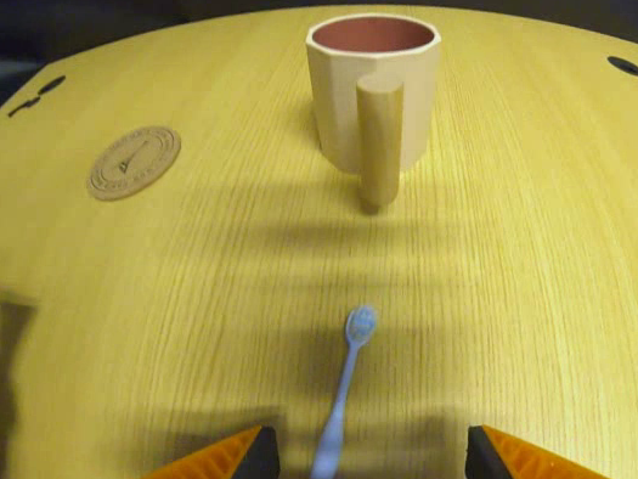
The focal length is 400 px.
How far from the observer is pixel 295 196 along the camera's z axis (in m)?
0.252

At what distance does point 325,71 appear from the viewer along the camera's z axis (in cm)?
19.5

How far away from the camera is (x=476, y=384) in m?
0.163

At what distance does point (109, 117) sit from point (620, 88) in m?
0.568

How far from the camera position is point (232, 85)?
0.357 m

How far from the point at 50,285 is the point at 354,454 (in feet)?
0.792

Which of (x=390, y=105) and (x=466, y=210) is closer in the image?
(x=390, y=105)

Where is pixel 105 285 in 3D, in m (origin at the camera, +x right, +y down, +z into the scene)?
(-0.142, 0.031, 0.228)

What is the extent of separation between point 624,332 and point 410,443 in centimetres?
13.9

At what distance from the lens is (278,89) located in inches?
13.38

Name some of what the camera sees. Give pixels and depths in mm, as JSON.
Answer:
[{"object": "round cork coaster", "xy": [134, 164], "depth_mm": 297}, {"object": "thick straight handle", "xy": [372, 100], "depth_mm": 158}, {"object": "slim grey-blue plastic toothbrush", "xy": [326, 452], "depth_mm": 151}]

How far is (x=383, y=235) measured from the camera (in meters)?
0.224

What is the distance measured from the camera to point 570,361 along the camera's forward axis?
160 millimetres

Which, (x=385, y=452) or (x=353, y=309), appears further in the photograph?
(x=353, y=309)

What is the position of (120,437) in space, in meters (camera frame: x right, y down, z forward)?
(-0.112, 0.117, 0.166)

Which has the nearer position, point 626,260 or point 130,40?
point 626,260

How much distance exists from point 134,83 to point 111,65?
13.3cm

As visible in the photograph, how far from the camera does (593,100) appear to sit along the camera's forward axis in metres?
0.298
